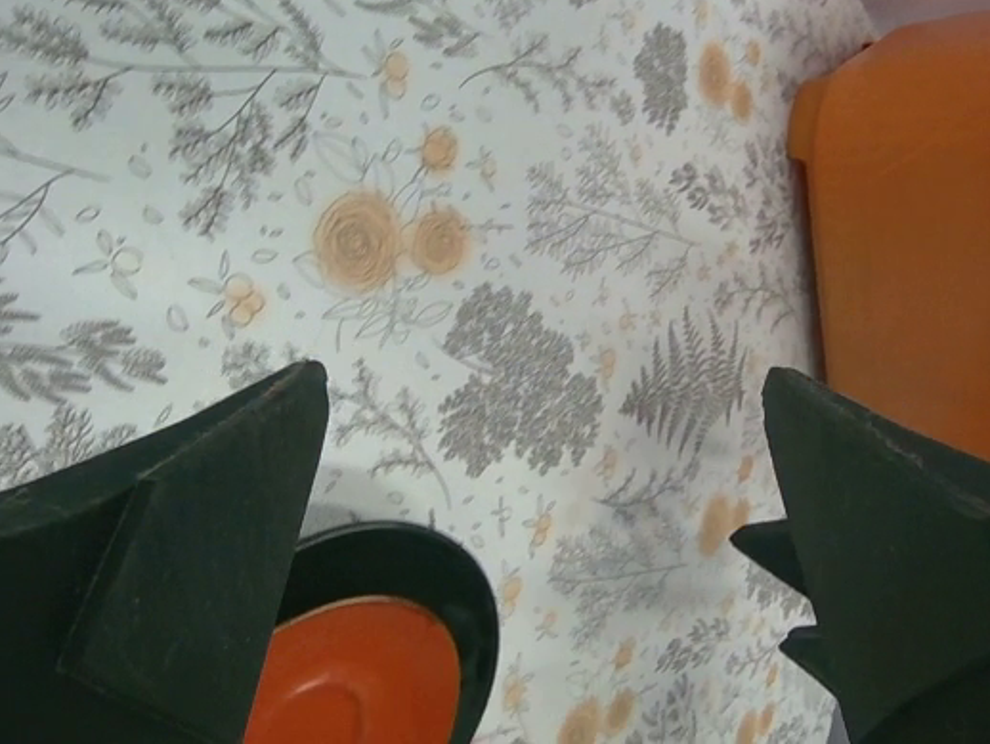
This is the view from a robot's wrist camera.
side offset from the jaws to the red dish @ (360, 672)	Left: 6.9 cm
